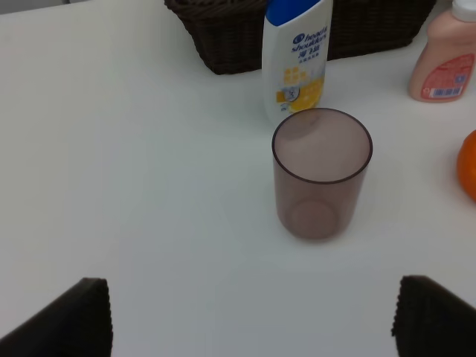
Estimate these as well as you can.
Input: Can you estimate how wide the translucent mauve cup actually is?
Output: 0.067 metres
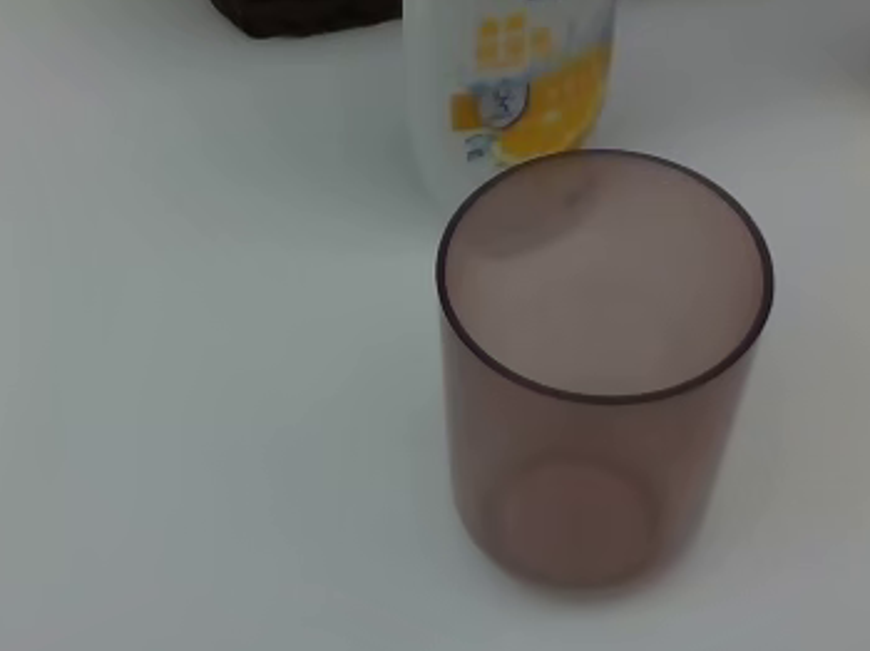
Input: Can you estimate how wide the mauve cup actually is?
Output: 0.065 metres
